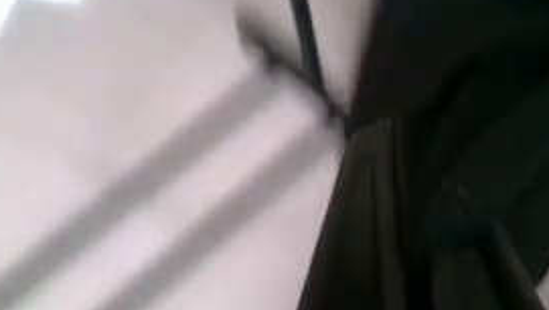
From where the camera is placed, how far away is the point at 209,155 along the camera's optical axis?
3.436 ft

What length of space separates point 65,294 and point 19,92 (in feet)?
1.297

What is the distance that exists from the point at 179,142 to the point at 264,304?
30.7 cm

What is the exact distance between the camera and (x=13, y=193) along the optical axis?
107.2 cm

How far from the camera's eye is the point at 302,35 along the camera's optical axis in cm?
93.1

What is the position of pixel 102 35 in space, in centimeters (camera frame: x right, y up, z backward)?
(-30.6, 21.3, -121.2)

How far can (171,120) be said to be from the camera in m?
1.096

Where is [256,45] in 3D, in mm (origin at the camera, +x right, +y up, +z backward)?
(-30, 186, -1138)

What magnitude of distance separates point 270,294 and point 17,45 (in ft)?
2.206

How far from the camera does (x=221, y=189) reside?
39.88 inches

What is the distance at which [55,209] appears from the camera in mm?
1045

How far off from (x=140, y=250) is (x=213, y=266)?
0.377 feet

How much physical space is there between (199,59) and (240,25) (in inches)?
3.66

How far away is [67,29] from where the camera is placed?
1231mm

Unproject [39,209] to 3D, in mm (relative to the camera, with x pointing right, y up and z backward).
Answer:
(-360, -85, -1049)

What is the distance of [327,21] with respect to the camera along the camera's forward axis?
114.9 cm

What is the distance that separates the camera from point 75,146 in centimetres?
109.9
